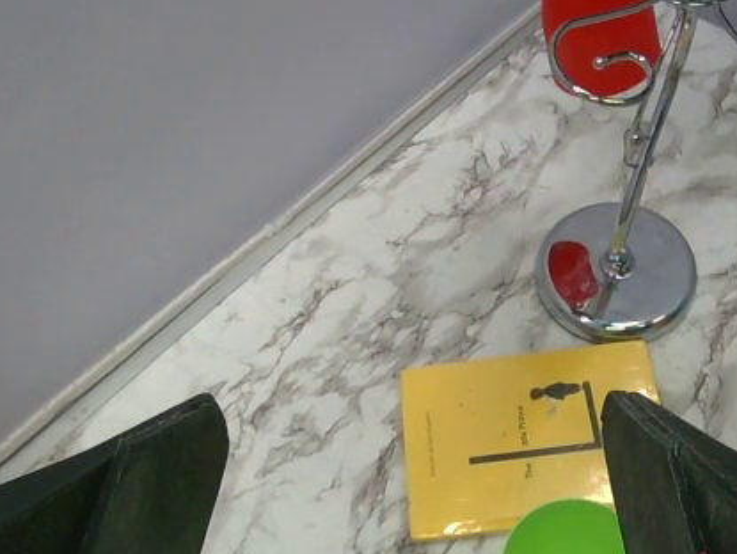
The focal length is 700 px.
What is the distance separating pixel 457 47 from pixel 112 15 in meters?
0.41

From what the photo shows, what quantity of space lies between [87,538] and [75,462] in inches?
0.58

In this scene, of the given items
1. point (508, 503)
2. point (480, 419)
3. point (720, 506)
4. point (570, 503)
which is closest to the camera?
point (720, 506)

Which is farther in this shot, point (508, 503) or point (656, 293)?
point (656, 293)

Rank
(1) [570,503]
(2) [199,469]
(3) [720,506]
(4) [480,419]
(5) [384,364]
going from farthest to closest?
(5) [384,364], (4) [480,419], (1) [570,503], (2) [199,469], (3) [720,506]

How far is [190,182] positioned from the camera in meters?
0.66

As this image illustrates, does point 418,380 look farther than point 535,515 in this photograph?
Yes

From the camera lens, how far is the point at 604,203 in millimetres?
662

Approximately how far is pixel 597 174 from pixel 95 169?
1.528 feet

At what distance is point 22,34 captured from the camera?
492mm

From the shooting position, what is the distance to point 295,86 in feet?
2.22

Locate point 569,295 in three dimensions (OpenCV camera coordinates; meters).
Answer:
(0.181, 0.017, 0.612)

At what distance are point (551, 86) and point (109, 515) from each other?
0.76 m

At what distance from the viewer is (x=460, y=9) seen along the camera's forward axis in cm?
77.7

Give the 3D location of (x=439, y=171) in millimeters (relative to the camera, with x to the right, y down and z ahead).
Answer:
(76, -111, 743)

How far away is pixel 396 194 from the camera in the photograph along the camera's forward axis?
29.02 inches

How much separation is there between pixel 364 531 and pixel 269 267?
286 mm

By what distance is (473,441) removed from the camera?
56.3cm

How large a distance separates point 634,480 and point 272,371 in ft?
1.81

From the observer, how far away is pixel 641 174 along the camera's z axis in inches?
19.00

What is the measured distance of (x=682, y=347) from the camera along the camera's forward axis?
1.917 feet

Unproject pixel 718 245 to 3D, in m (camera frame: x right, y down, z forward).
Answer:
(0.332, -0.030, 0.630)

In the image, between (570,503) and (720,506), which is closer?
(720,506)
